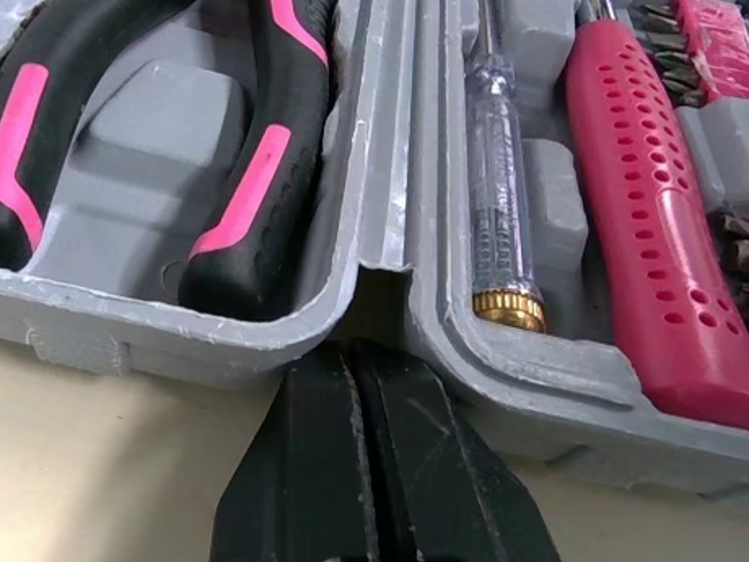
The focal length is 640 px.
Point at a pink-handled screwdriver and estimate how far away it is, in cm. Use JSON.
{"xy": [652, 217], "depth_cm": 10.9}
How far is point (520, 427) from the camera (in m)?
0.083
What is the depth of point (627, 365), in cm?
8.8
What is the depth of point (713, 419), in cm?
8.9
